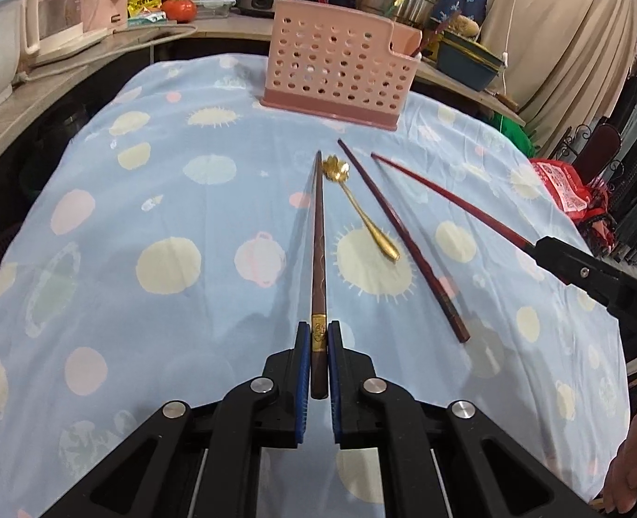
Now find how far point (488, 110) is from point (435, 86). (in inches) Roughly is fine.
10 in
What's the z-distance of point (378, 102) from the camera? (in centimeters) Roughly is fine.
33 cm
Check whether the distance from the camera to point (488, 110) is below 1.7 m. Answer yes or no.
yes
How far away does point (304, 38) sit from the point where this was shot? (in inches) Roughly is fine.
10 in
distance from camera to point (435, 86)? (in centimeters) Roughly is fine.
71 cm
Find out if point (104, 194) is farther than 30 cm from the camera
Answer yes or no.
no
